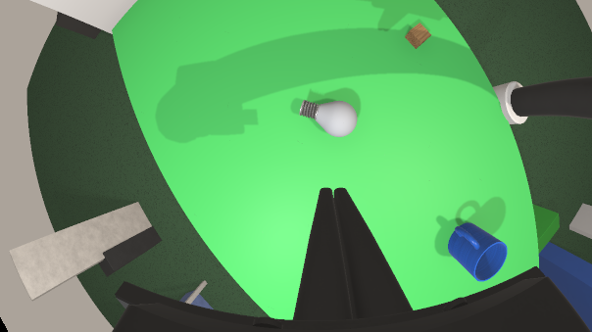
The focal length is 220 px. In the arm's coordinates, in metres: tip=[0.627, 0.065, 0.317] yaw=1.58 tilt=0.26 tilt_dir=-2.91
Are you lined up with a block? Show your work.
Block: at (418, 35)
Where the gripper would land: (327, 154)
Error right in the picture ≈ 0.151 m
Error up in the picture ≈ 0.205 m
Picture right, in the arm's axes = (cos(yaw), sin(yaw)) = (cos(1.58), sin(1.58)) = (-0.009, 1.000)
Picture up, in the arm's axes = (-sin(yaw), cos(yaw)) = (-1.000, -0.009)
Move = error right × picture right + error up × picture up = 0.151 × (-0.009, 1.000) + 0.205 × (-1.000, -0.009) = (-0.206, 0.149) m
New position = tip + move = (0.627, 0.065) + (-0.206, 0.149) = (0.421, 0.214) m
Length of the move = √((-0.206)² + 0.149²) = 0.254 m
Lined up (within 0.02 m)? 0.254 ≥ 0.02, so no
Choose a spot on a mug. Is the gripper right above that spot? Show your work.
Mug: at (475, 252)
Where the gripper would land: (327, 154)
Error right in the picture ≈ 0.252 m
Error up in the picture ≈ -0.151 m
Picture right, in the arm's axes = (cos(yaw), sin(yaw)) = (cos(1.58), sin(1.58)) = (-0.009, 1.000)
Picture up, in the arm's axes = (-sin(yaw), cos(yaw)) = (-1.000, -0.009)
Move = error right × picture right + error up × picture up = 0.252 × (-0.009, 1.000) + (-0.151) × (-1.000, -0.009) = (0.149, 0.253) m
New position = tip + move = (0.627, 0.065) + (0.149, 0.253) = (0.776, 0.318) m
Length of the move = √(0.149² + 0.253²) = 0.294 m
Lined up (within 0.02 m)? 0.294 ≥ 0.02, so no
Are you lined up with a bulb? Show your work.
Bulb: at (331, 117)
Where the gripper would land: (327, 154)
Error right in the picture ≈ 0.004 m
Error up in the picture ≈ 0.056 m
Picture right, in the arm's axes = (cos(yaw), sin(yaw)) = (cos(1.58), sin(1.58)) = (-0.009, 1.000)
Picture up, in the arm's axes = (-sin(yaw), cos(yaw)) = (-1.000, -0.009)
Move = error right × picture right + error up × picture up = 0.004 × (-0.009, 1.000) + 0.056 × (-1.000, -0.009) = (-0.056, 0.003) m
New position = tip + move = (0.627, 0.065) + (-0.056, 0.003) = (0.571, 0.068) m
Length of the move = √((-0.056)² + 0.003²) = 0.056 m
Lined up (within 0.02 m)? 0.056 ≥ 0.02, so no
